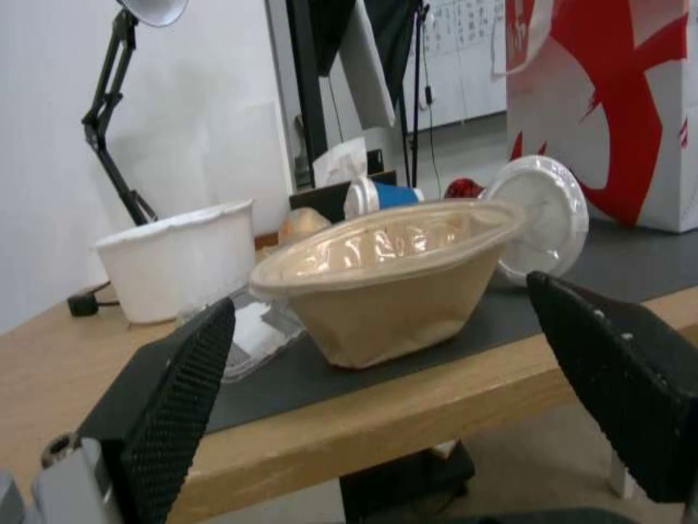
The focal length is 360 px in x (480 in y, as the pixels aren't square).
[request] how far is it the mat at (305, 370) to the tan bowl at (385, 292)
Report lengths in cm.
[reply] 9cm or so.
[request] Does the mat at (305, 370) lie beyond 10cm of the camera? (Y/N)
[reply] Y
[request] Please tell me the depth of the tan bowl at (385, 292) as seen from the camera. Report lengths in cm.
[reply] 21cm, roughly.
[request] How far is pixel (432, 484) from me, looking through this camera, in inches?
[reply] Looks like 43in.
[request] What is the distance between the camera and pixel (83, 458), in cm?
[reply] Close to 6cm.
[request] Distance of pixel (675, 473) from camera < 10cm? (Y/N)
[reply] Y
